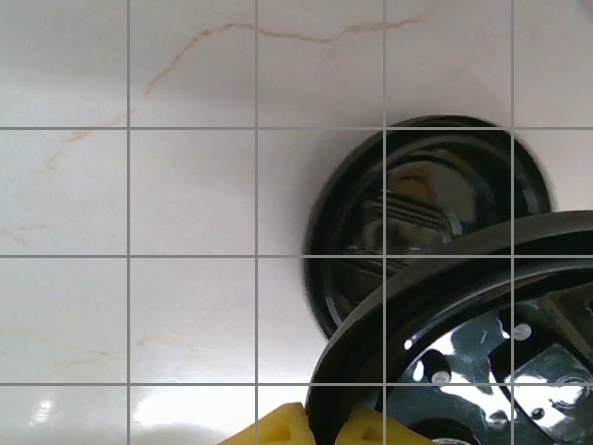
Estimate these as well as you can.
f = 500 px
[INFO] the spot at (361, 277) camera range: 6.7 inches
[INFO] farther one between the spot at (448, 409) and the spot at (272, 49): The spot at (272, 49)
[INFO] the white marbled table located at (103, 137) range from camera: 6.2 inches
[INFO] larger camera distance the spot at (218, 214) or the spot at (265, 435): The spot at (218, 214)
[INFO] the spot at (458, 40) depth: 6.7 inches
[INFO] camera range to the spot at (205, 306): 6.9 inches
